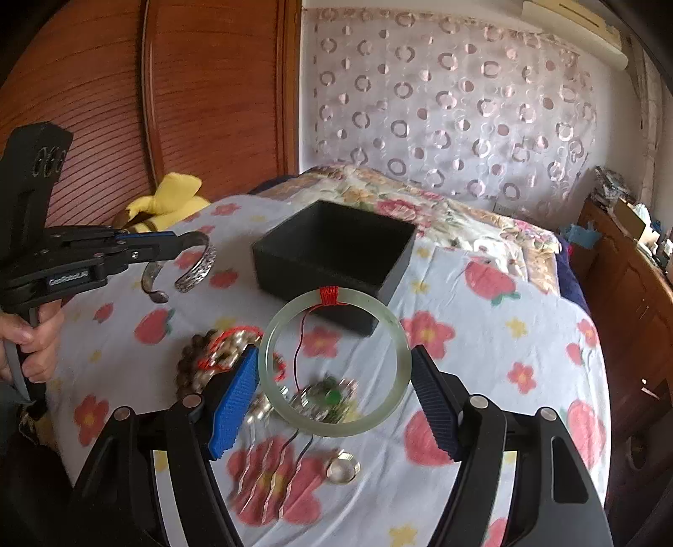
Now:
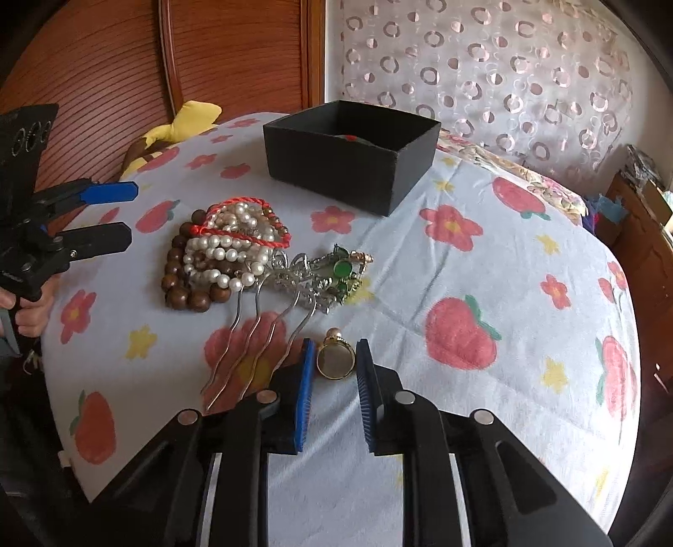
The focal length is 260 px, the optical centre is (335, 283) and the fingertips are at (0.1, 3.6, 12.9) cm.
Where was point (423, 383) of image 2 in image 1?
[403, 482]
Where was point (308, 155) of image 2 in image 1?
[295, 280]
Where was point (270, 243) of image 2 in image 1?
[270, 378]
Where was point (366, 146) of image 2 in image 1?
[349, 283]
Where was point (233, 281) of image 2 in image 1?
[245, 417]
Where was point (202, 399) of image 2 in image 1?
[233, 505]
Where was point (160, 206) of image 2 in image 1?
[156, 314]
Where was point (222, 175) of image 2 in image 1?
[212, 283]
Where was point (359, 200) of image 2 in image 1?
[342, 321]
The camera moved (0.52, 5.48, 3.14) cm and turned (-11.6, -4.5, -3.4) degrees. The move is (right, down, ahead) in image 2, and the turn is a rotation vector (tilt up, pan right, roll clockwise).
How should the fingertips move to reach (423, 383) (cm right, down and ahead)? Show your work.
In image 1: (403, 482)
Lens distortion: too large to triangulate
Depth ≈ 12.1 cm
Right of the camera ≈ 4.5 cm
Down from the camera ≈ 5.1 cm
From the fingertips = (right, down, depth) − fingertips = (4.5, 5.1, 12.1) − (0.1, 3.6, 12.9) = (4.4, 1.5, -0.8) cm
Between the fingers? maybe
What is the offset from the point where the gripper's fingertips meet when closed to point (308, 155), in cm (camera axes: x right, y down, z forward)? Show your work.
In image 1: (295, 280)
Lens distortion: too large to triangulate
Depth ≈ 19.3 cm
Right of the camera ≈ -2.2 cm
Down from the camera ≈ -10.5 cm
From the fingertips = (right, down, depth) − fingertips = (-2.2, -10.5, 19.3) − (0.1, 3.6, 12.9) = (-2.3, -14.1, 6.4) cm
Between the fingers? no
